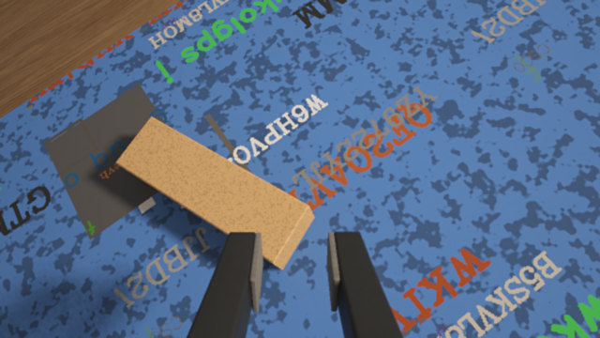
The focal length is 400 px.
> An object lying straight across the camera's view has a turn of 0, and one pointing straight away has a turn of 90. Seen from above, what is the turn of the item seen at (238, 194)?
32 degrees
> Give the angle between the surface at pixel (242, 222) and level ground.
0 degrees
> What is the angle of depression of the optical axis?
68 degrees
